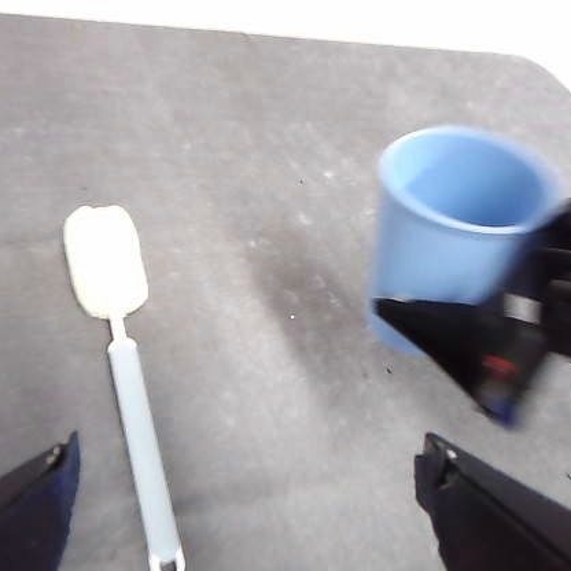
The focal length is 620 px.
Scanning the photo from its left edge to its right, does the centre come after or before the cup?
(a) after
(b) before
=> b
If the hand sits mid-frame, which side of it, left or right, has less room to spare because of the cup?
(a) right
(b) left
=> a
